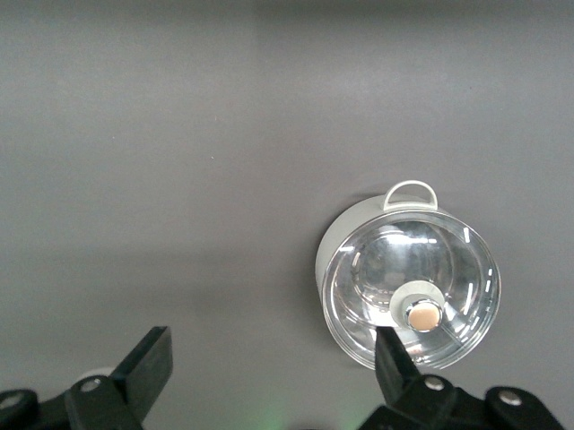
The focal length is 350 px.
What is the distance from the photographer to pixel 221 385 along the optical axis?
656 millimetres

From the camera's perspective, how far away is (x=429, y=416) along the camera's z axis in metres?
0.091

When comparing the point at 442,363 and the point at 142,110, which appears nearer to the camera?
the point at 442,363

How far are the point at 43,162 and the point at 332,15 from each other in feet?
1.720

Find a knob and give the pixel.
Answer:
(421, 313)

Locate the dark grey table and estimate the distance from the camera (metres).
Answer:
(179, 134), 0.561 metres

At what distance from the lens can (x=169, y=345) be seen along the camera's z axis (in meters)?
0.161

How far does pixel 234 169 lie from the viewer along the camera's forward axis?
57.1cm

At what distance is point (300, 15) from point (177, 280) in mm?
480

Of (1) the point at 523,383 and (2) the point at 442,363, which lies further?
(1) the point at 523,383

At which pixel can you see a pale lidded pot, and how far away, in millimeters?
[407, 287], 435 millimeters

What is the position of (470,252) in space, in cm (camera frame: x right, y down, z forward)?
(25.0, 5.0, 47.7)

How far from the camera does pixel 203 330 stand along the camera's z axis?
2.073ft

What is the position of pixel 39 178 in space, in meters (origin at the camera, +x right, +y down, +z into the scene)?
(-0.421, -0.064, 0.580)

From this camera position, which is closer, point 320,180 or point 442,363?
point 442,363

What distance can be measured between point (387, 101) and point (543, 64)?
0.244 meters

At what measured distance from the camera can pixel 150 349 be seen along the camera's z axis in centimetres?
13.0

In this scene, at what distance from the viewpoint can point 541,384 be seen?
644mm

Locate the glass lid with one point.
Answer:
[394, 260]

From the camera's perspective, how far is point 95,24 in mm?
529

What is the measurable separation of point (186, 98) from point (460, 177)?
1.519ft
